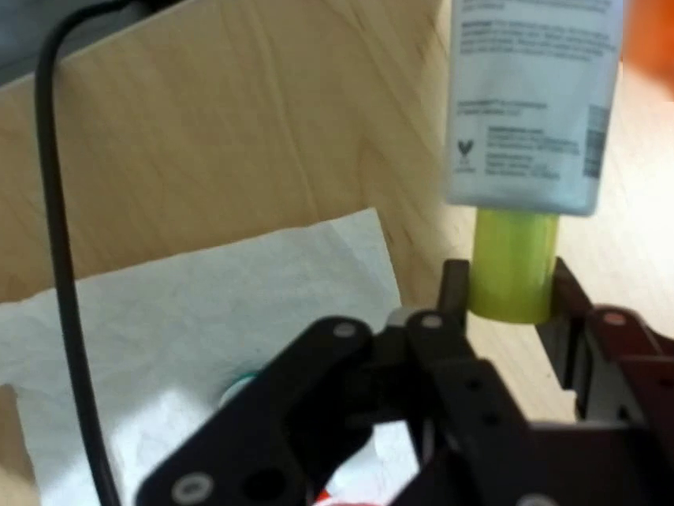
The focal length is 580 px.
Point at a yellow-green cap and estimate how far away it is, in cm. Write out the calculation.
Location: (516, 234)
Opposite edges: (507, 321), (517, 212)
Size in the image = √((517 - 507)² + (321 - 212)²) = 109 px
Physical size ≈ 2.9 cm
Depth = focal length × physical size / size in the image = 580 × 2.9 / 109 = 15.4 cm
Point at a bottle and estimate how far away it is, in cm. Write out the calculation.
Location: (538, 4)
Opposite edges: (447, 133), (605, 140)
Size in the image = √((605 - 447)² + (140 - 133)²) = 158 px
Physical size ≈ 4.1 cm
Depth = focal length × physical size / size in the image = 580 × 4.1 / 158 = 15.1 cm
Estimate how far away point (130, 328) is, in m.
0.251
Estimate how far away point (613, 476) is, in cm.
8.6
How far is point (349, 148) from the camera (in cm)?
24.2
